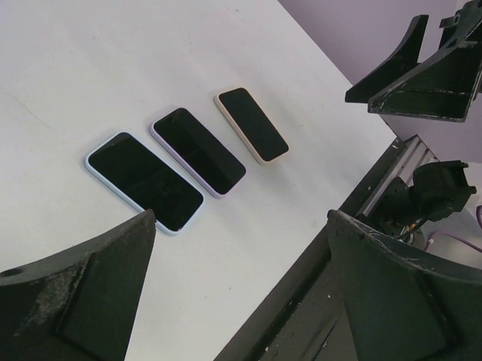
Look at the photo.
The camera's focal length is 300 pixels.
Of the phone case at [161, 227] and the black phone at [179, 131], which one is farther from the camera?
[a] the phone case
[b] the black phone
[b] the black phone

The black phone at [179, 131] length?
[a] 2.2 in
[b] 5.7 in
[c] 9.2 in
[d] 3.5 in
[b] 5.7 in

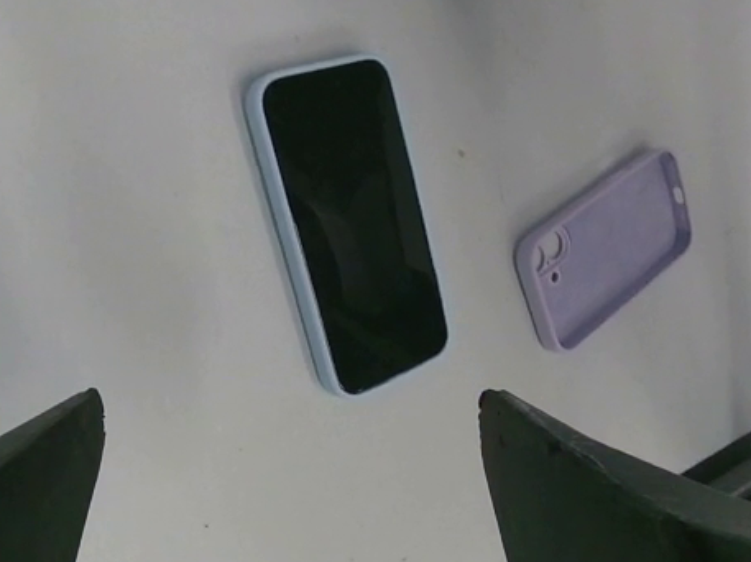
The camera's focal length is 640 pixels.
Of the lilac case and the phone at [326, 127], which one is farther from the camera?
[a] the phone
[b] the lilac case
[b] the lilac case

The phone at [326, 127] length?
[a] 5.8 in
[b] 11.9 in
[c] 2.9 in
[a] 5.8 in

